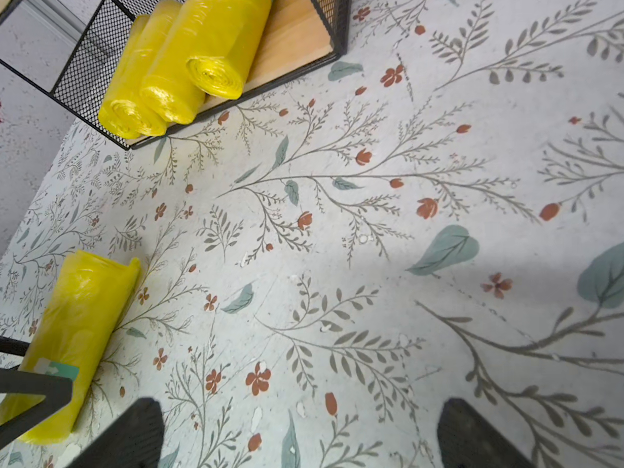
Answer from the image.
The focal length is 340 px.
To line up with the yellow trash-bag roll near x=95, y=281, the gripper must shift left.
The estimated depth of the yellow trash-bag roll near x=95, y=281 from the camera is 27.6 cm.
